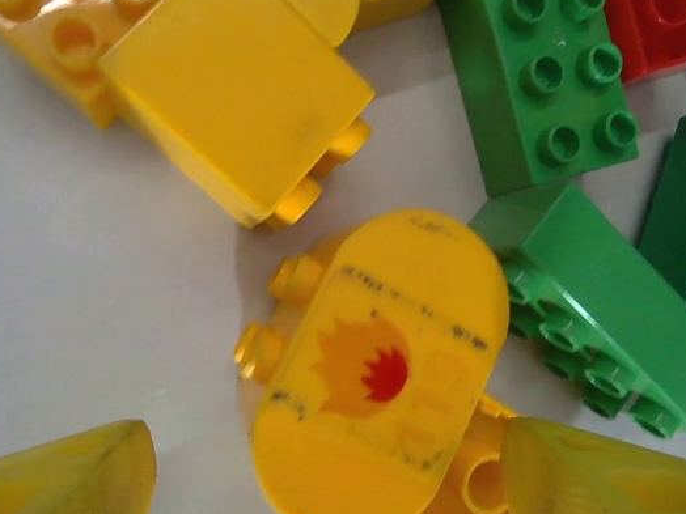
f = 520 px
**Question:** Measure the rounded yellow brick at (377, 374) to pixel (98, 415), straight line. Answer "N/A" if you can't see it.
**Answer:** 6 centimeters

